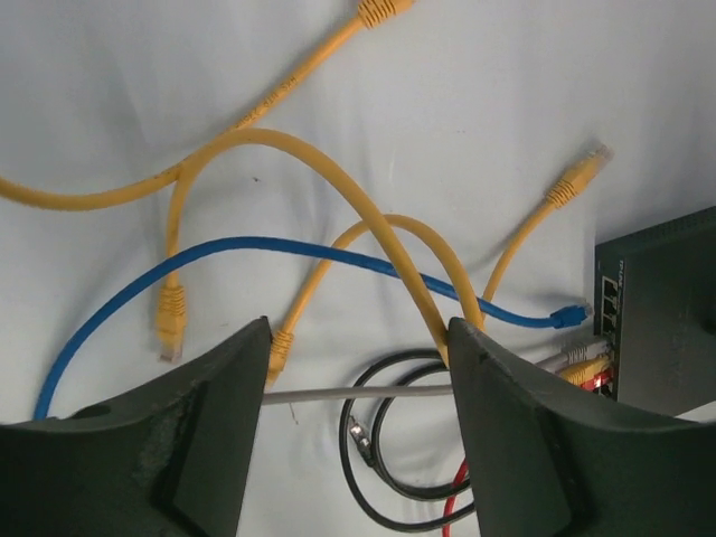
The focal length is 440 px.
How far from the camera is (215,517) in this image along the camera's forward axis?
0.294ft

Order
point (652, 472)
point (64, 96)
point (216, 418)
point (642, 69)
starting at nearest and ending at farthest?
point (652, 472) → point (216, 418) → point (64, 96) → point (642, 69)

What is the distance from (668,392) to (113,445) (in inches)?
15.26

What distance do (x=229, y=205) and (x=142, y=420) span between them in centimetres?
16.9

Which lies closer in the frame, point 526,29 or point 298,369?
point 526,29

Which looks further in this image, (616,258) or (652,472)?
(616,258)

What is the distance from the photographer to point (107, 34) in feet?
0.595

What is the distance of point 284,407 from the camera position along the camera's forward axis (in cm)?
27.4

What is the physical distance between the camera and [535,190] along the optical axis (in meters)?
0.260

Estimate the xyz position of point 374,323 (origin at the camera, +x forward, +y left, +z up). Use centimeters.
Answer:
(26.7, -0.8, -3.2)

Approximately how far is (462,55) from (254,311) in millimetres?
174

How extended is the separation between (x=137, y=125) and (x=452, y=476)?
1.034 ft

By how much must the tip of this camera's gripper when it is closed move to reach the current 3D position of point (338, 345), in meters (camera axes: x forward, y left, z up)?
(0.117, 0.012, -0.027)

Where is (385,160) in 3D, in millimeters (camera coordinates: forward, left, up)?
(231, -12, 59)

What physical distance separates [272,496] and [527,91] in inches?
11.86

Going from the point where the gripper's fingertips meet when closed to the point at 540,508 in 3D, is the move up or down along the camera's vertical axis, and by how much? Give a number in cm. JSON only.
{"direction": "down", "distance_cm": 2.2}

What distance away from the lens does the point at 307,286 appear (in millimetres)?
243

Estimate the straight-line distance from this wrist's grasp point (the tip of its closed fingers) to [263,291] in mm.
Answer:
106

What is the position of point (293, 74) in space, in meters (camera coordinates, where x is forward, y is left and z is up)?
(0.202, 0.032, 0.092)

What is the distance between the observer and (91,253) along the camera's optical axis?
8.32 inches

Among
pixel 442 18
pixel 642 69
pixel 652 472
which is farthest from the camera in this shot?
pixel 642 69

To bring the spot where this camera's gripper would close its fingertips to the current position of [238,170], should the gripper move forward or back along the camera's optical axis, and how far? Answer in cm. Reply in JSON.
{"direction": "forward", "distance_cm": 6.5}

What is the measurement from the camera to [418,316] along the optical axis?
0.273 meters

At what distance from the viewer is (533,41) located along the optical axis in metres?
0.227

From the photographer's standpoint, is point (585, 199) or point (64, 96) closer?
point (64, 96)

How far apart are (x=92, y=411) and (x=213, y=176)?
6.29 inches

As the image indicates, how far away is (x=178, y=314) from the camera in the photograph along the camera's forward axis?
0.229 meters
